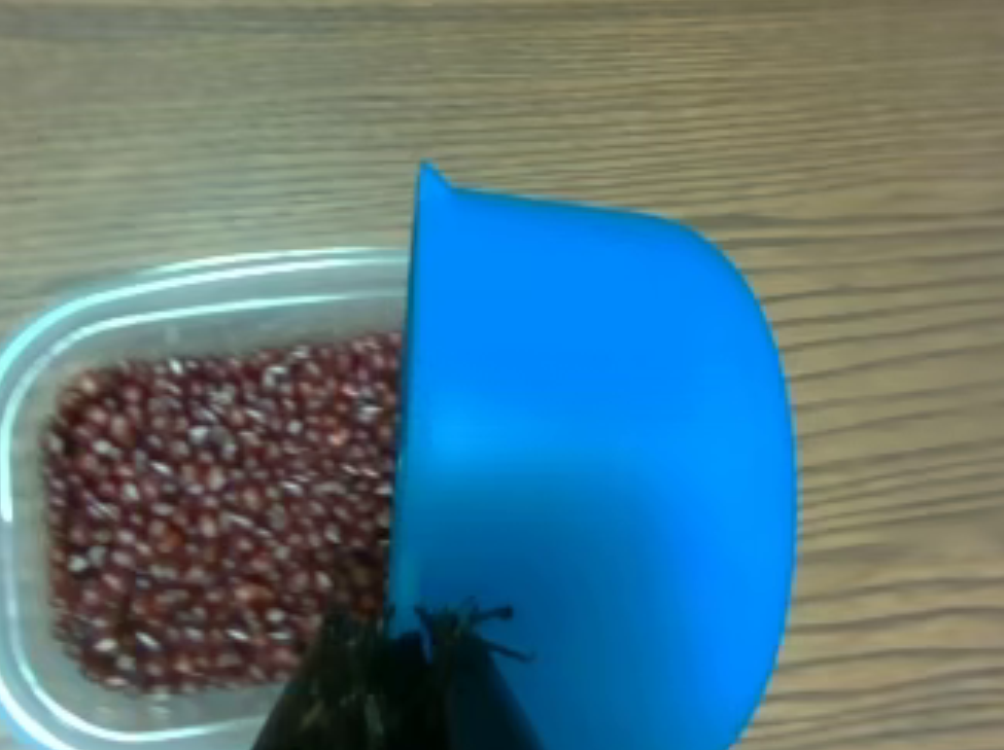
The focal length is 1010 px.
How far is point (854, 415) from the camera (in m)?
0.34
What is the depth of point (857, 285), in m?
0.35
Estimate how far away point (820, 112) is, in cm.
36.6
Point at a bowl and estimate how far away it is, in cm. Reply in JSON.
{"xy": [217, 307], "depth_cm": 24.7}
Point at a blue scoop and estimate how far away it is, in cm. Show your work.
Pixel: (594, 513)
Endpoints: (400, 475), (791, 502)
Size in the image = sqrt((791 - 400)^2 + (502 - 475)^2) = 392 px
Actual size ≈ 4.2 cm
Depth = focal length * actual size / size in the image = 1010 * 4.2 / 392 = 10.8 cm
